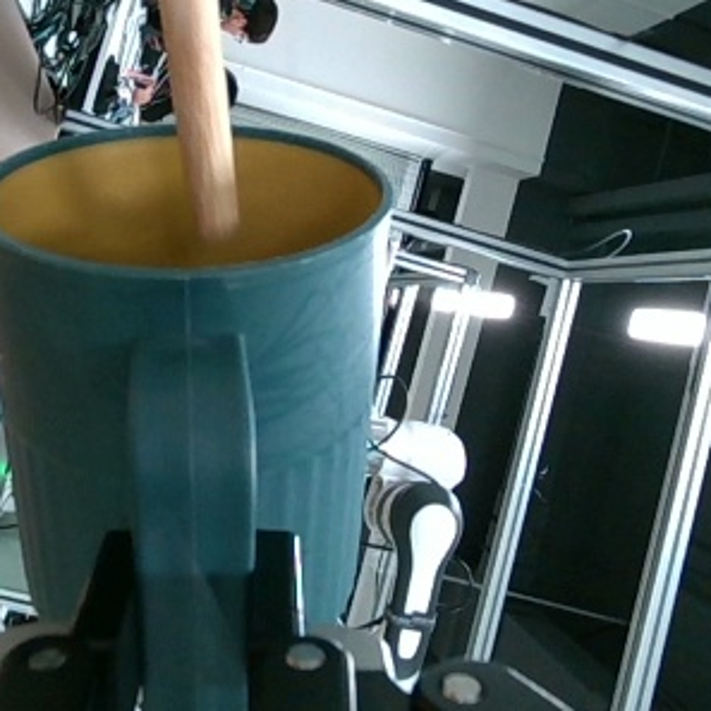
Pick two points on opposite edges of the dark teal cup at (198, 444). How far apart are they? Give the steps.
Real size ~ 6.6 cm
Edge pixels: (10, 444), (365, 444)
Apparent size = 365 - 10 = 355 px
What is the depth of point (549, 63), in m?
0.783
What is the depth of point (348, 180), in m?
0.199
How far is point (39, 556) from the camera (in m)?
0.183
